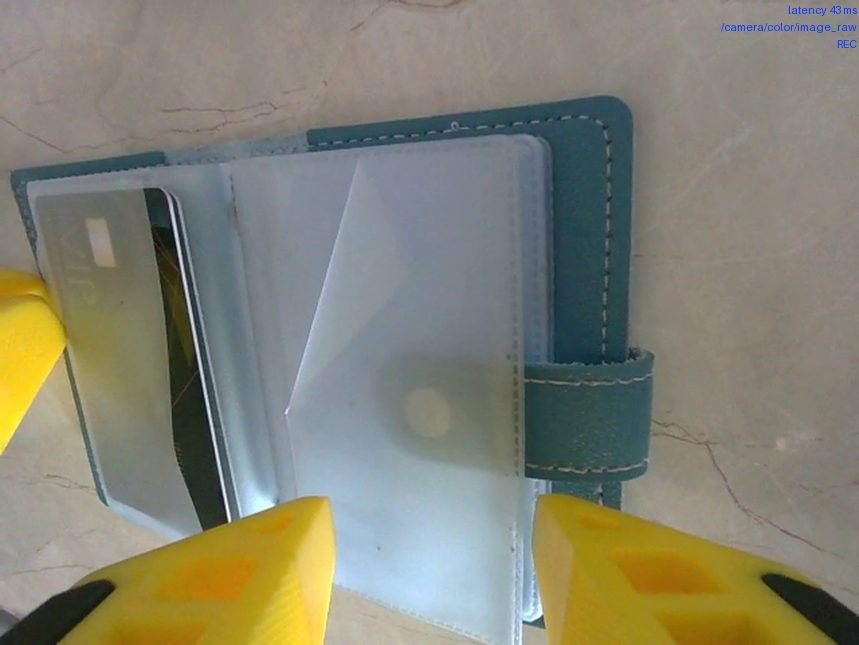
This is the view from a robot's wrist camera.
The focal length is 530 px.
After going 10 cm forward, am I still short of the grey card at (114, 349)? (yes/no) No.
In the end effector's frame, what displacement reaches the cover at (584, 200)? Right 2.6 cm, up 5.2 cm, forward 2.1 cm.
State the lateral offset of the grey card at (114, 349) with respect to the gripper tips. Left 7.8 cm.
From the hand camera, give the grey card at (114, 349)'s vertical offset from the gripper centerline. Up 1.0 cm.
